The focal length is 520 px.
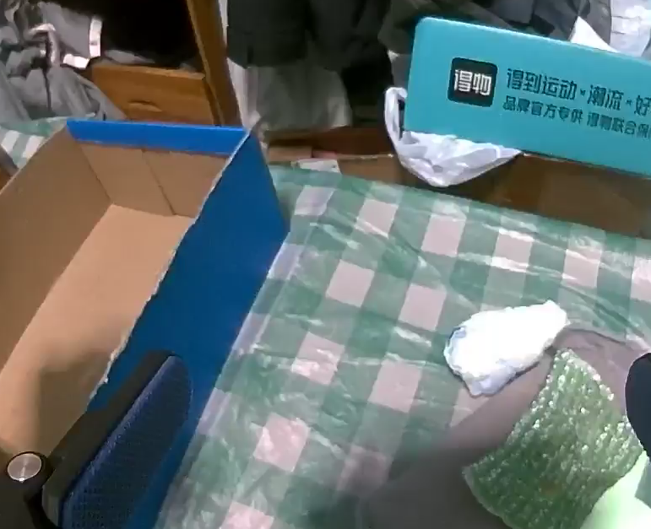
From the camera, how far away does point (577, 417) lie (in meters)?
0.247

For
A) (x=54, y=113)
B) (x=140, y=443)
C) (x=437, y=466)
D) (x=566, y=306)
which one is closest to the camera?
(x=140, y=443)

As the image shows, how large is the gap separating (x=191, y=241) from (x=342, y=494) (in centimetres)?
18.9

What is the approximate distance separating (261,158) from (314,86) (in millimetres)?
573

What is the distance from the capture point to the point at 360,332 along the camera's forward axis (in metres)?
0.392

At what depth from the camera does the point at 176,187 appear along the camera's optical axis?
45.4 centimetres

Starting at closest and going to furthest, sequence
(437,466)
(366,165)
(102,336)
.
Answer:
(437,466)
(102,336)
(366,165)

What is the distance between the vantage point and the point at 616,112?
1.587ft

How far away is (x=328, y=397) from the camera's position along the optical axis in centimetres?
36.4

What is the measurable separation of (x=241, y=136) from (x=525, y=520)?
12.12 inches

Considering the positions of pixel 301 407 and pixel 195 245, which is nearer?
pixel 195 245

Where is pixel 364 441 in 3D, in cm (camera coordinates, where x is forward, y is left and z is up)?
(34.5, -2.4, -12.2)

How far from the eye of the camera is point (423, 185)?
26.48 inches

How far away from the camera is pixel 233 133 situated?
37.1 centimetres

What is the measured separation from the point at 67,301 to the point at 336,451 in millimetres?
288

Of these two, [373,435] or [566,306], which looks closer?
[373,435]

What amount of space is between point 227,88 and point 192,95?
70 millimetres

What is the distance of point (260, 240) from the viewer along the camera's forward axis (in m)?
0.404

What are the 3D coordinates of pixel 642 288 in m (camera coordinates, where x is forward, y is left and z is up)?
(0.367, -0.254, -0.025)

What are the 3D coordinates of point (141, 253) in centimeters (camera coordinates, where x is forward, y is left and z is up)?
(47.2, 17.5, 0.7)

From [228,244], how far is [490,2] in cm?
41.2

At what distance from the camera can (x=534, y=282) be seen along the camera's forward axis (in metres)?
0.394

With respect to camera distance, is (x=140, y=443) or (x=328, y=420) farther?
(x=328, y=420)
